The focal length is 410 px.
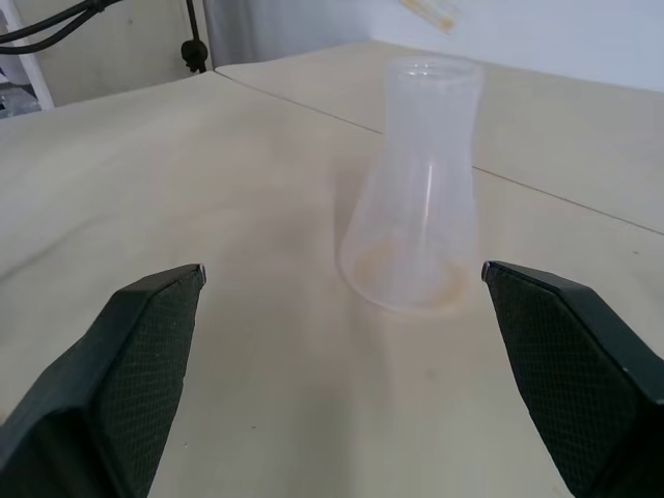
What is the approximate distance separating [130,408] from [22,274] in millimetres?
268

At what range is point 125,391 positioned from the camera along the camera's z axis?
6.1 centimetres

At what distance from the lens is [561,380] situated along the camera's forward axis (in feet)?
0.230

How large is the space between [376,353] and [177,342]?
146mm

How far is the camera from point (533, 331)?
0.079 metres

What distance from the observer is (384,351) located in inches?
8.38

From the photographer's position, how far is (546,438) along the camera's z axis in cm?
7.5

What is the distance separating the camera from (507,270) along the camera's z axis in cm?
9.2

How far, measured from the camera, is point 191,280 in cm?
9.4

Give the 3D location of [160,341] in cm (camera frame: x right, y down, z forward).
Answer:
(-3.0, 1.7, 7.4)

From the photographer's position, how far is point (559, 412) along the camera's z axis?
7.1 centimetres

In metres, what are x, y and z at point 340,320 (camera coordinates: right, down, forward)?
(0.008, 0.041, 0.233)

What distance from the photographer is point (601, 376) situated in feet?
0.202

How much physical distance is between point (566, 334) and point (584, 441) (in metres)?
0.017

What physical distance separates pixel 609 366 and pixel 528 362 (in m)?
0.021

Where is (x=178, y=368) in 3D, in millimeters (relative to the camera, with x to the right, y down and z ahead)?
(-30, 25, 84)
